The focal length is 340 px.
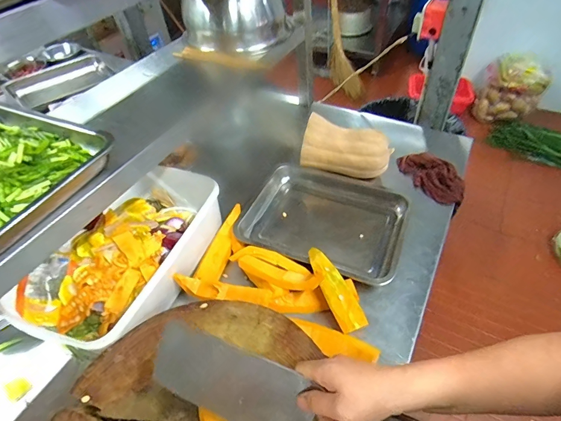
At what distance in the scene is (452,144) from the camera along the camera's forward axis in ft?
3.37

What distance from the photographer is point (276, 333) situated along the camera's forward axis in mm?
523

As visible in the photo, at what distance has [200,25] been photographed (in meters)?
0.87

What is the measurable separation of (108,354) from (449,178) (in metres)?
0.81

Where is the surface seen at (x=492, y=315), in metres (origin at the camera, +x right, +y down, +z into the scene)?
(0.943, 0.464, 1.434)

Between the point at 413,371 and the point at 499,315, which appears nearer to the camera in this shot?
the point at 413,371

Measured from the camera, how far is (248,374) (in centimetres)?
40.3

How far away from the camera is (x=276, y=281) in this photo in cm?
64.1

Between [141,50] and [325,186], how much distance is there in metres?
1.36

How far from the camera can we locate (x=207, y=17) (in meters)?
0.86

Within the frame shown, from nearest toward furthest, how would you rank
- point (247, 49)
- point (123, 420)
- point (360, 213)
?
point (123, 420)
point (360, 213)
point (247, 49)

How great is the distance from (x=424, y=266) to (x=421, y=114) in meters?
0.66

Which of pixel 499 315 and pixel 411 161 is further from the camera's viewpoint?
pixel 499 315

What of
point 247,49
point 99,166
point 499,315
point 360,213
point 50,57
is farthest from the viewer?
point 50,57

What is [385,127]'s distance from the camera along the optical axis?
1.08 metres

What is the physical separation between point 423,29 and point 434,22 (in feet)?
0.14

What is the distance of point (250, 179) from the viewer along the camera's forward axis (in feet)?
3.63

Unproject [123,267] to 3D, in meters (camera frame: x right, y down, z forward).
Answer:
(-0.288, 0.106, 0.652)

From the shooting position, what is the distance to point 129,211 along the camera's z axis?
0.81m

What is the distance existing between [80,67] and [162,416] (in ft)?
4.89

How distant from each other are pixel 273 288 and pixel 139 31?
1576 mm

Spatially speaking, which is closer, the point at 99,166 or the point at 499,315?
the point at 99,166

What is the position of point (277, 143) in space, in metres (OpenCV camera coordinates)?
(-0.006, -0.226, 1.148)
